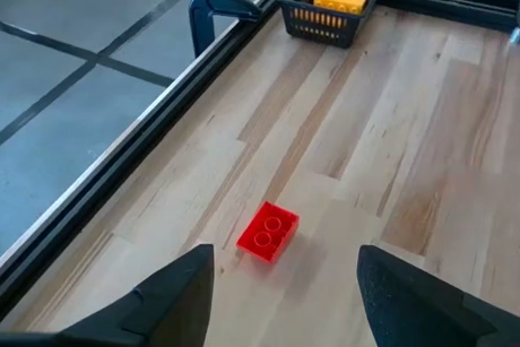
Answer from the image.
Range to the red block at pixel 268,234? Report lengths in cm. approx. 29.1 centimeters
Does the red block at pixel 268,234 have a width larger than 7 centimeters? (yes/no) no
